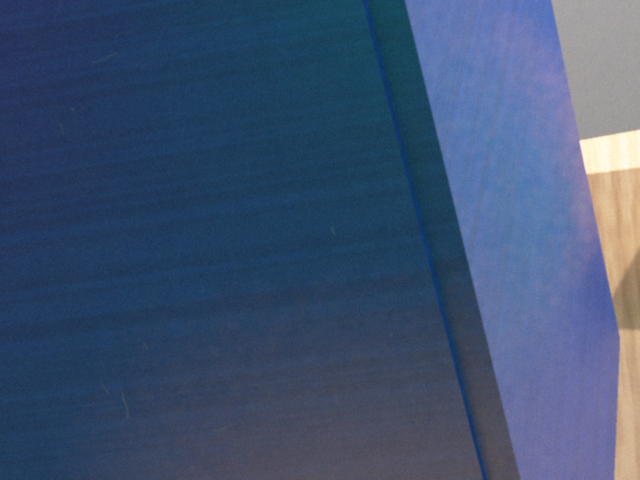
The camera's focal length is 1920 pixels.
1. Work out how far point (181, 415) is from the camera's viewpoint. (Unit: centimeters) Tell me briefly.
Looks like 42.0 cm.
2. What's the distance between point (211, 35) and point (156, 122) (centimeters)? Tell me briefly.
Estimated: 2.3 cm.
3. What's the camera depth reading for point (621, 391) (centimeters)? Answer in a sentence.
It's about 61.8 cm away.
